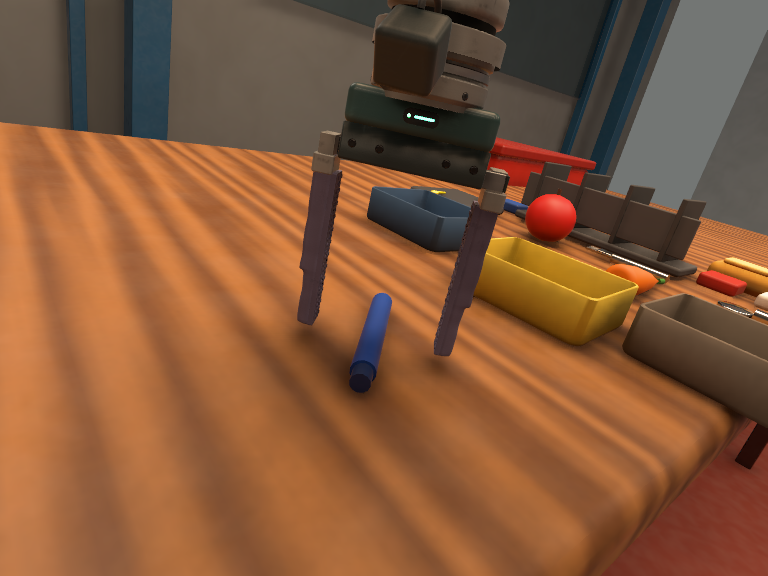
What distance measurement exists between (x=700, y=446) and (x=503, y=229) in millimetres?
518

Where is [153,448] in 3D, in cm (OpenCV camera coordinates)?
(-9.8, 6.8, 19.9)

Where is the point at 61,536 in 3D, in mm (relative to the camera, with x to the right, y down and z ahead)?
(-107, 83, 157)

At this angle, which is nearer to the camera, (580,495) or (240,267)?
(580,495)

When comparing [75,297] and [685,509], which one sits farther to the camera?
[685,509]

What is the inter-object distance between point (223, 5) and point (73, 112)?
0.798 meters

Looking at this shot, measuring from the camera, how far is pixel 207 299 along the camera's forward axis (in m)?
0.333

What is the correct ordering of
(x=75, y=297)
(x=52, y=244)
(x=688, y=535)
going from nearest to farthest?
(x=75, y=297)
(x=52, y=244)
(x=688, y=535)

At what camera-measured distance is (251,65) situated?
2.262 meters

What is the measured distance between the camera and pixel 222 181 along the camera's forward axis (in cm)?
67.7

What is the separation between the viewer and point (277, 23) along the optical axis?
225.6cm

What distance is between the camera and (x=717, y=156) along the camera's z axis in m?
7.316

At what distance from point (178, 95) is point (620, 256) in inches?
81.86

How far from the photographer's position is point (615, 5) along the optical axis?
12.006 feet

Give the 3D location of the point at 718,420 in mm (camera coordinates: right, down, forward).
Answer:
(234, 93, 329)

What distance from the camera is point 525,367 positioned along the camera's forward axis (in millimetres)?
339

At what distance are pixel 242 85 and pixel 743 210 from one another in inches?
307.83

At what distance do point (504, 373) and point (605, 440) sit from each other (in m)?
0.074

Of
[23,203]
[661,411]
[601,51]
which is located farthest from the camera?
[601,51]

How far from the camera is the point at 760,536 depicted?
1.346m

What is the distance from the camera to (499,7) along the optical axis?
226 millimetres

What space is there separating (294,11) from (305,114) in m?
0.479

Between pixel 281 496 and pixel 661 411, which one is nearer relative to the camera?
pixel 281 496
